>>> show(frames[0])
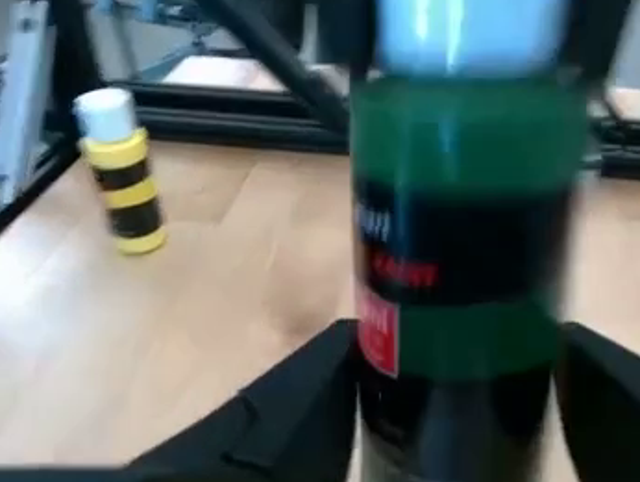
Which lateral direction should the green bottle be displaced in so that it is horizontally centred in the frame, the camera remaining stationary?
Left.
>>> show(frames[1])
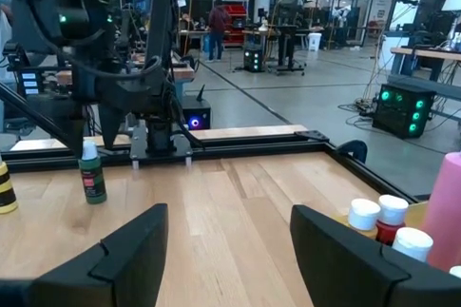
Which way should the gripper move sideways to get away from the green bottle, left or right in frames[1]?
Right.
